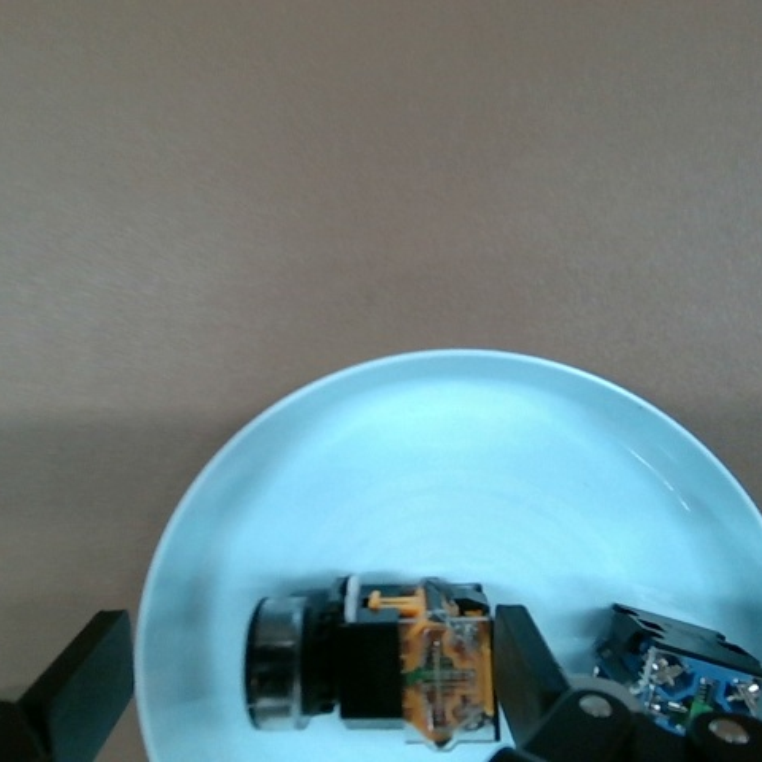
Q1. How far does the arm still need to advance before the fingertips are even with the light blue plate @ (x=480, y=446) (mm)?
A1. 19 mm

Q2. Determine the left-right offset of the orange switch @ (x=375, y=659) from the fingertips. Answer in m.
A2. right 0.015 m

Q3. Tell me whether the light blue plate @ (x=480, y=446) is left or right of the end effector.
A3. right

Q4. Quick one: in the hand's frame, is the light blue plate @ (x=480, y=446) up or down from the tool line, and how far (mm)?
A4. up 44 mm

